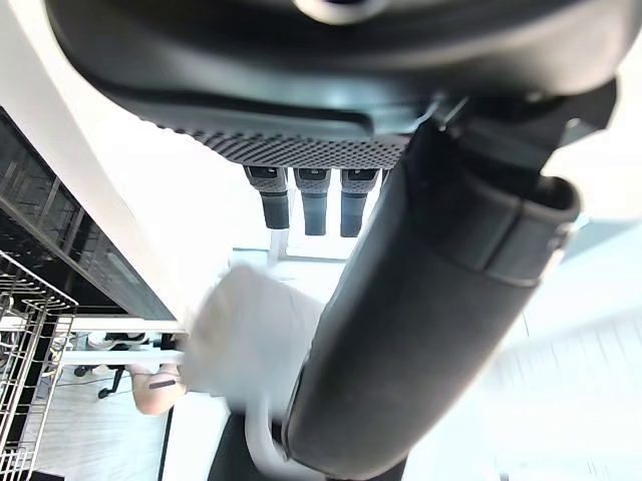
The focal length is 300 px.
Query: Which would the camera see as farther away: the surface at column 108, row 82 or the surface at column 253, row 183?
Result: The surface at column 253, row 183
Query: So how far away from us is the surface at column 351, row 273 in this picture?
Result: 6 cm
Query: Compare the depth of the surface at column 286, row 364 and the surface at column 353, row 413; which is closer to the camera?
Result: The surface at column 353, row 413
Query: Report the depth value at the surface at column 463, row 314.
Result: 5 cm
